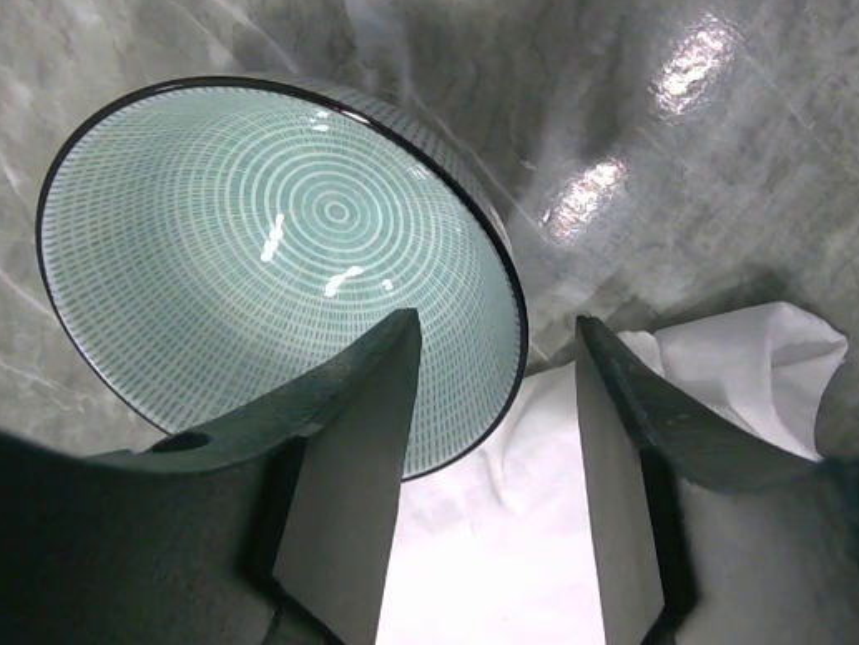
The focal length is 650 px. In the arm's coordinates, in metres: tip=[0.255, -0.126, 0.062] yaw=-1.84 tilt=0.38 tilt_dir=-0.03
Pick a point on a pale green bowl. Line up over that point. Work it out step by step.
Pale green bowl: pixel (235, 225)
Going straight down, the gripper lands at: (498, 322)
Offset right in the image ≈ -0.076 m
Offset up in the image ≈ 0.008 m
Image right, in the arm's axes = (cos(yaw), sin(yaw)) = (cos(-1.84), sin(-1.84)) = (-0.266, -0.964)
Image up, in the arm's axes = (-sin(yaw), cos(yaw)) = (0.964, -0.266)
Move = offset right × image right + offset up × image up = -0.076 × (-0.266, -0.964) + 0.008 × (0.964, -0.266) = (0.028, 0.071) m
Goal = tip + move = (0.255, -0.126) + (0.028, 0.071) = (0.283, -0.055) m
Distance to move = √(0.028² + 0.071²) = 0.076 m
Lined up before the move (within 0.02 m)? 0.076 ≥ 0.02, so no
